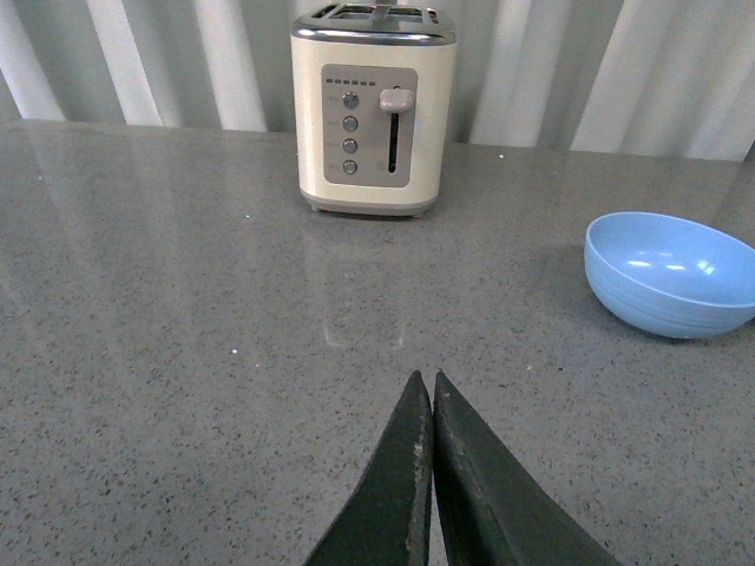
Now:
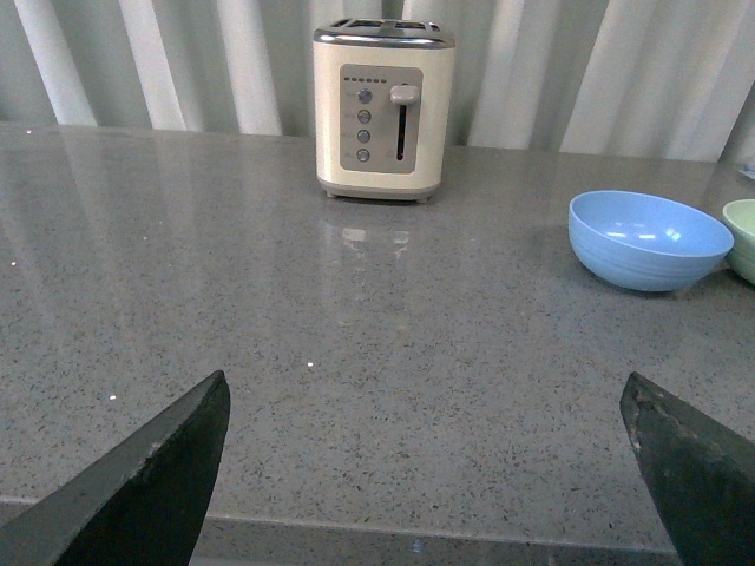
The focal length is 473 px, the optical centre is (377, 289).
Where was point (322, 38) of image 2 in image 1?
[301, 32]
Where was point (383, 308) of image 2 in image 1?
[369, 361]
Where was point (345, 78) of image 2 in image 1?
[327, 80]
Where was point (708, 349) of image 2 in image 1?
[750, 418]
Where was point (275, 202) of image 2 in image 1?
[253, 216]
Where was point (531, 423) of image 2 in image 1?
hidden
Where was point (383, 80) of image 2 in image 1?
[372, 83]
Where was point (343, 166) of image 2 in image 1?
[328, 179]
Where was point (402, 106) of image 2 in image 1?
[394, 114]
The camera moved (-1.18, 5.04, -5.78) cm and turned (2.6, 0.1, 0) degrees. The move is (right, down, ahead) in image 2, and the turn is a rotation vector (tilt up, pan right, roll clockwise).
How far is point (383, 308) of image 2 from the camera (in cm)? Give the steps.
In image 1: (369, 361)
Lens distortion: small
Without the rotation = (369, 361) rotated by (-2.6, -0.1, 0) degrees = (368, 383)
Shift in y = 383 - 308 = 75 px
Pixels from centre = 383 - 289 = 94 px
Depth = (focal length * move down - pixels from centre * move ahead) / shift = (473 * 5.04 - 94 * (-5.78)) / 75 = (2383.92 - (-543.32)) / 75 = 2927.24 / 75 = 39.0 cm
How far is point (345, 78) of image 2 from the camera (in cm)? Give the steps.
In image 1: (327, 80)
Lens distortion: small
Without the rotation = (327, 80) rotated by (-2.6, -0.1, 0) degrees = (327, 105)
Shift in y = 105 - 78 = 27 px
Pixels from centre = 105 - 289 = -184 px
Depth = (focal length * move down - pixels from centre * move ahead) / shift = (473 * 5.04 - (-184) * (-5.78)) / 27 = (2383.92 - 1063.52) / 27 = 1320.4 / 27 = 48.9 cm
